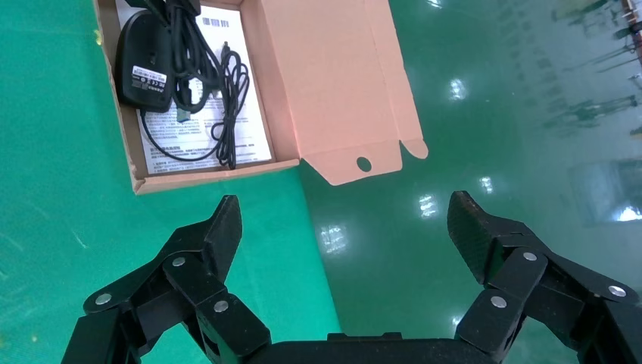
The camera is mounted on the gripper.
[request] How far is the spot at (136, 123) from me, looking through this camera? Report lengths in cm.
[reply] About 35.1cm
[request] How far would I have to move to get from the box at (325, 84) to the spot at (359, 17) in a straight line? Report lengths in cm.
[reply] About 14.7cm
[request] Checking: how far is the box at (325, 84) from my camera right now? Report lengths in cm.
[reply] About 45.2cm
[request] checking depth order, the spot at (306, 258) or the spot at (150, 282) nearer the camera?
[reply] The spot at (150, 282)
